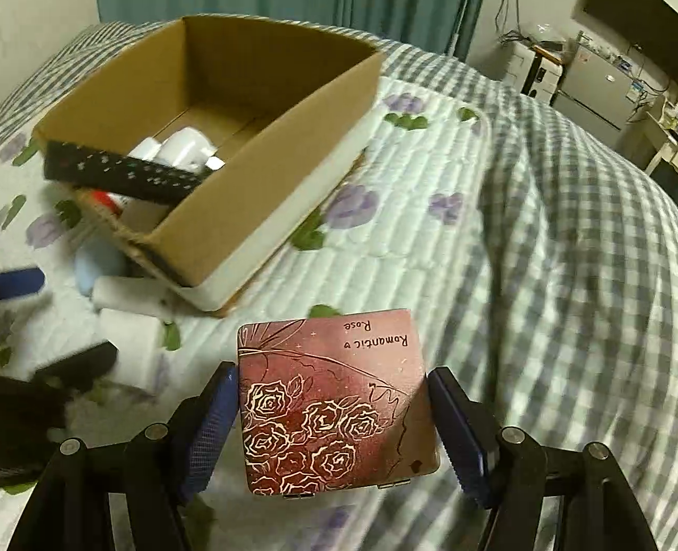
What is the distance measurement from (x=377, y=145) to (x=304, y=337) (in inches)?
8.42

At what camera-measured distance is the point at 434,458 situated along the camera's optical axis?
96mm

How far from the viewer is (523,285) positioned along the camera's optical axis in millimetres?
175

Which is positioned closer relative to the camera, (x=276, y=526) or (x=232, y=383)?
(x=232, y=383)

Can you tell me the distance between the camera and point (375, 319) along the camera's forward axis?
121 mm

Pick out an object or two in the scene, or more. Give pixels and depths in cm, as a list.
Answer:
- pink rose-printed tin (332, 403): 10.5 cm
- cardboard box (279, 141): 14.5 cm
- checked blanket (570, 245): 18.1 cm

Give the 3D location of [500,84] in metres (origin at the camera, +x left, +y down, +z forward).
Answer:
(-0.237, -0.283, 0.370)

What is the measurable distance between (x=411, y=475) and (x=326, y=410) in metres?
0.04

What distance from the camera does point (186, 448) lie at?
0.06 meters

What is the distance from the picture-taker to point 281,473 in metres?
0.09

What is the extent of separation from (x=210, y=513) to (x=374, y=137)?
31.4cm

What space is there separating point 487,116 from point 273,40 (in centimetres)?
23.6

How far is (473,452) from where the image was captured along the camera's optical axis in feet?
0.22

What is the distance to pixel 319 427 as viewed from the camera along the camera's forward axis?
3.96 inches

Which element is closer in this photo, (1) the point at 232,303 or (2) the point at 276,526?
(2) the point at 276,526

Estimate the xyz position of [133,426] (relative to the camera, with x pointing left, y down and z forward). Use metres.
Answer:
(0.129, 0.094, 0.156)

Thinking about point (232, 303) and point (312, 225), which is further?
point (312, 225)

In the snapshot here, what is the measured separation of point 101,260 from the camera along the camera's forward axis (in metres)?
0.20
